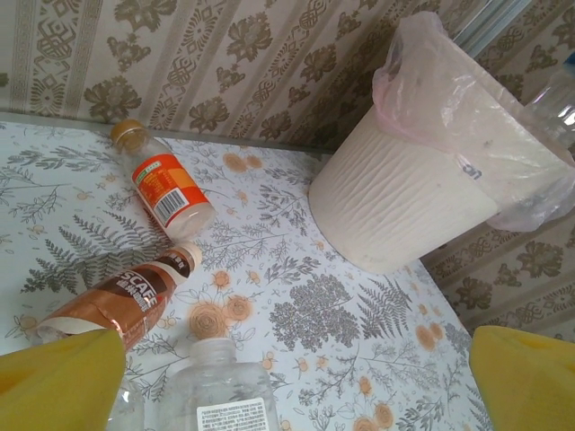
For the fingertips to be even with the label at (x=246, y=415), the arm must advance 11 centimeters.
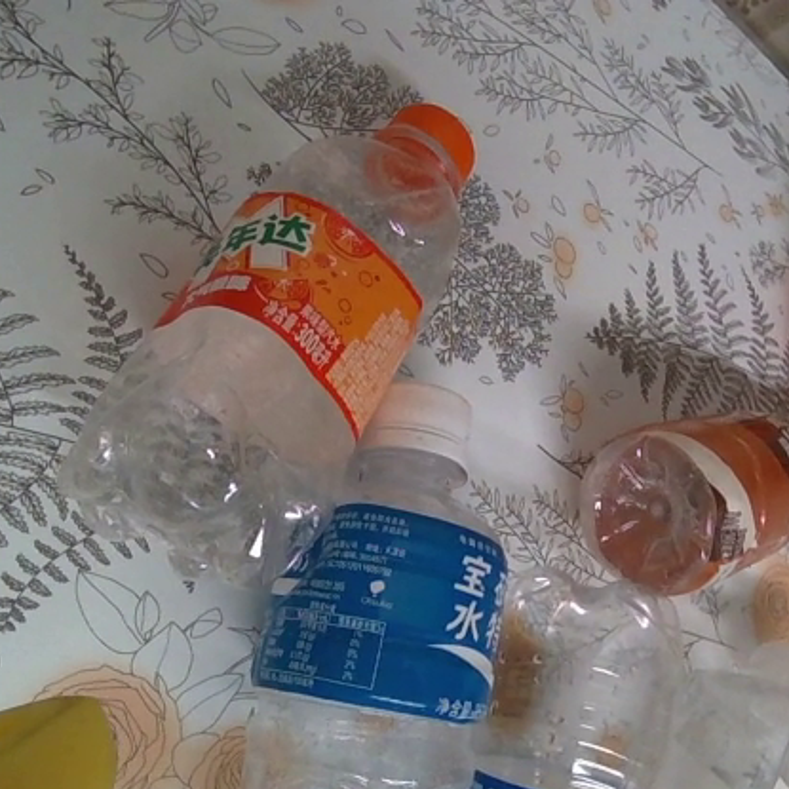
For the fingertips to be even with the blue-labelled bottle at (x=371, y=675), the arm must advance 6 centimeters.
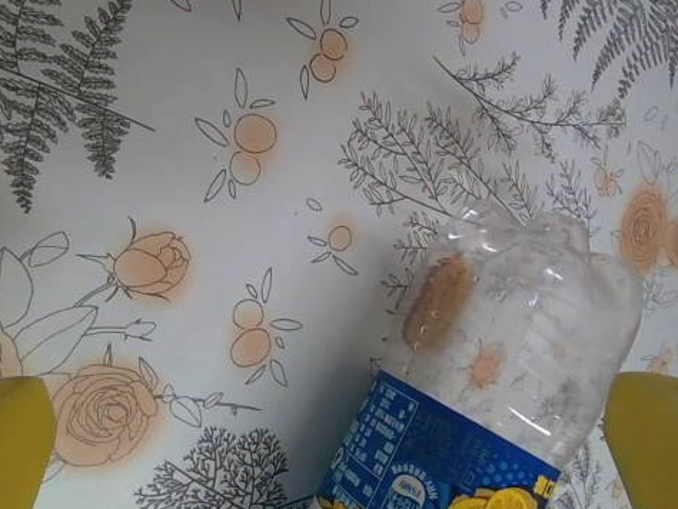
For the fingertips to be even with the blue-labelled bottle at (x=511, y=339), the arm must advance 5 centimeters.
